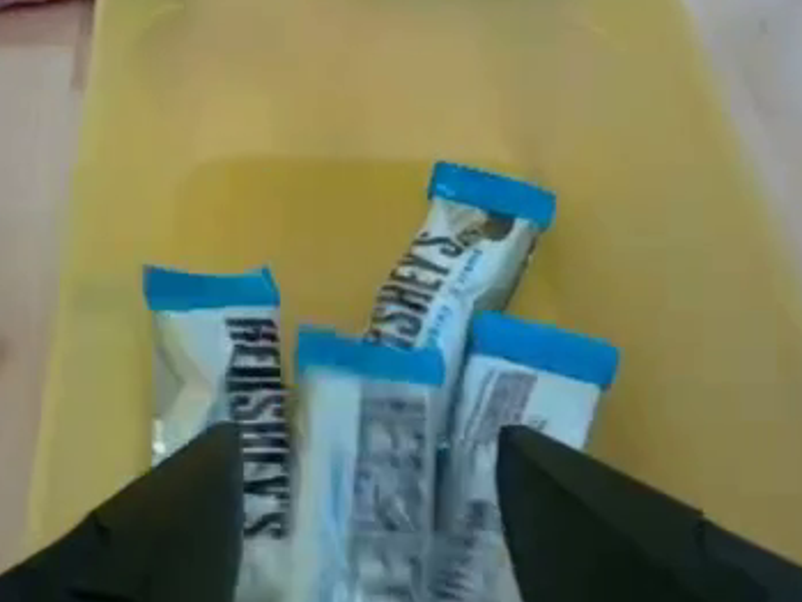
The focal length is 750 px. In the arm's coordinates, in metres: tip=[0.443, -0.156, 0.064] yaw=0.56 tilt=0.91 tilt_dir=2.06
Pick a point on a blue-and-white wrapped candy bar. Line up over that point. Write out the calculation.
Blue-and-white wrapped candy bar: at (355, 515)
Going straight down, the gripper lands at: (334, 550)
Error right in the image ≈ 0.004 m
Error up in the image ≈ 0.007 m
Image right, in the arm's axes = (cos(yaw), sin(yaw)) = (cos(0.56), sin(0.56)) = (0.847, 0.531)
Image up, in the arm's axes = (-sin(yaw), cos(yaw)) = (-0.531, 0.847)
Move = error right · image right + error up · image up = 0.004 · (0.847, 0.531) + 0.007 · (-0.531, 0.847) = (0.000, 0.008) m
Goal = tip + move = (0.443, -0.156) + (0.000, 0.008) = (0.443, -0.148) m
Length of the move = √(0.000² + 0.008²) = 0.008 m
Lined up to begin with (within 0.02 m)? 0.008 < 0.02, so yes
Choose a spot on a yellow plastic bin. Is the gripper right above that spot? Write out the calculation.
Yellow plastic bin: at (736, 272)
Going straight down, the gripper lands at: (334, 550)
Error right in the image ≈ 0.074 m
Error up in the image ≈ 0.042 m
Image right, in the arm's axes = (cos(yaw), sin(yaw)) = (cos(0.56), sin(0.56)) = (0.847, 0.531)
Image up, in the arm's axes = (-sin(yaw), cos(yaw)) = (-0.531, 0.847)
Move = error right · image right + error up · image up = 0.074 · (0.847, 0.531) + 0.042 · (-0.531, 0.847) = (0.040, 0.075) m
Goal = tip + move = (0.443, -0.156) + (0.040, 0.075) = (0.483, -0.081) m
Length of the move = √(0.040² + 0.075²) = 0.085 m
Lined up (within 0.02 m)? 0.085 ≥ 0.02, so no
